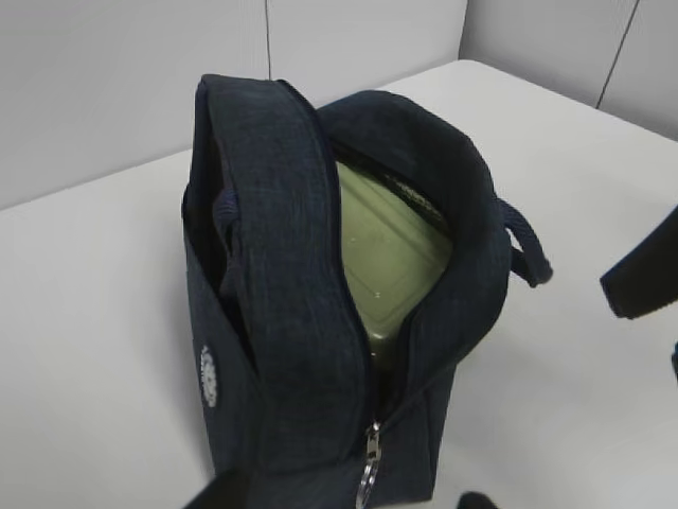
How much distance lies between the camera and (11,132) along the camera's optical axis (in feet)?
1.561

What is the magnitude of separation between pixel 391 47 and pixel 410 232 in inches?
19.63

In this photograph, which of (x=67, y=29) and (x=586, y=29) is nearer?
(x=67, y=29)

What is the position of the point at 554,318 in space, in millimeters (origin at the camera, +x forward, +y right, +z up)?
(440, 181, -68)

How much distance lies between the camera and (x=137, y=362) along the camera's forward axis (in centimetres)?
39.0

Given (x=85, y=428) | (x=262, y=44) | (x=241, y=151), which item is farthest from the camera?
(x=262, y=44)

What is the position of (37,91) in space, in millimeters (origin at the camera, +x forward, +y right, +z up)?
(473, -271, 131)

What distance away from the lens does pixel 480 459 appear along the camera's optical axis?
35.0 cm

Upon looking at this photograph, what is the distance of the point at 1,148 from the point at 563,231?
0.537 meters

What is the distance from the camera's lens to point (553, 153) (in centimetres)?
62.4

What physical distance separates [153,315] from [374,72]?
478 mm

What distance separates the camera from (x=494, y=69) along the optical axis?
78.4cm

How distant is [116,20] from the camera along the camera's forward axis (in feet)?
1.588

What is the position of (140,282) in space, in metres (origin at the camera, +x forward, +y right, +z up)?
(0.446, -0.169, -0.038)

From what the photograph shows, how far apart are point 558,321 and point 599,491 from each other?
0.452ft

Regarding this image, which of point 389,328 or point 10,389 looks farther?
point 10,389

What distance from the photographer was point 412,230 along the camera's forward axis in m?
0.314

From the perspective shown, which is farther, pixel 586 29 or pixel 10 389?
pixel 586 29

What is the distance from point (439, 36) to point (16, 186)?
0.597m

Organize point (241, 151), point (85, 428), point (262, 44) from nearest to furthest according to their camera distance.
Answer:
point (241, 151)
point (85, 428)
point (262, 44)

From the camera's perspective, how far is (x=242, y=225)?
0.230m

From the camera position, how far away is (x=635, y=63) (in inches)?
26.70

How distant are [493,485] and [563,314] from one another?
168 mm
